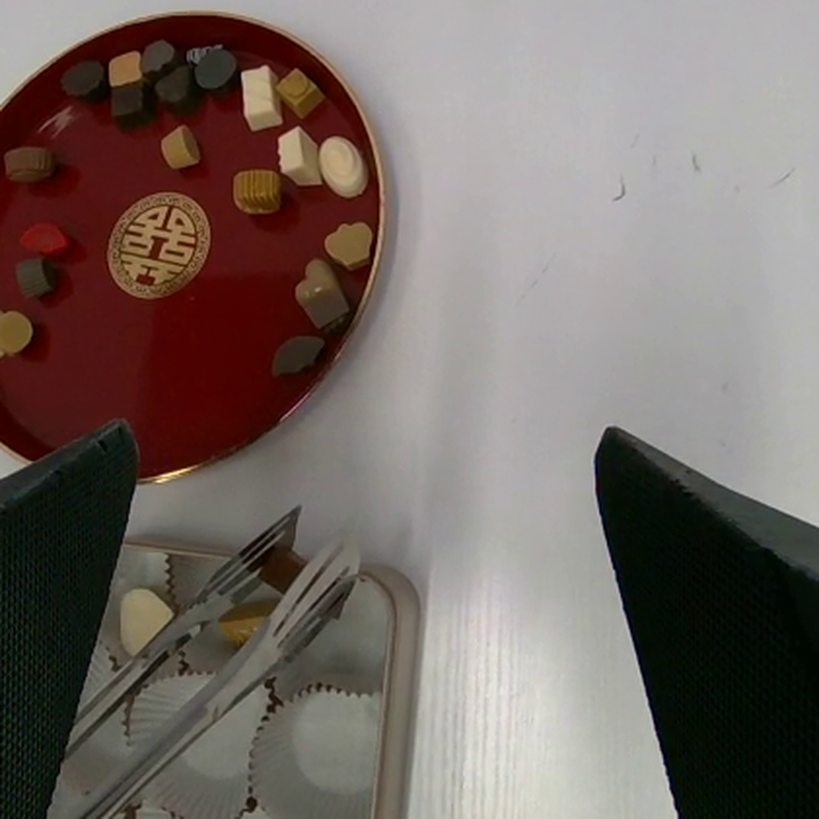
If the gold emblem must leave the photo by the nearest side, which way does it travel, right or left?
Left
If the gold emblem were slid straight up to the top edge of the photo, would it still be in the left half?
Yes
